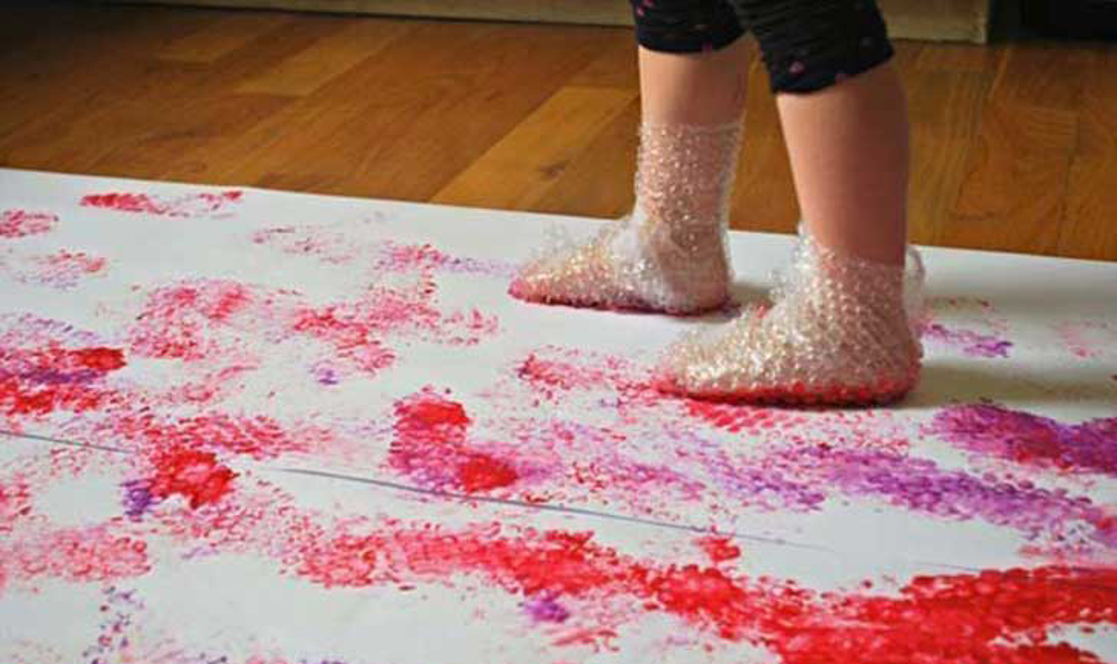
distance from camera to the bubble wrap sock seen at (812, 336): 1.5 m
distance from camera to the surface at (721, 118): 1.7 m
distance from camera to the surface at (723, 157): 1.7 m
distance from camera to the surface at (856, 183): 1.5 m
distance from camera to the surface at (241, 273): 1.8 m
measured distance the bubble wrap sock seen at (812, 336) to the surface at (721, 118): 0.2 m
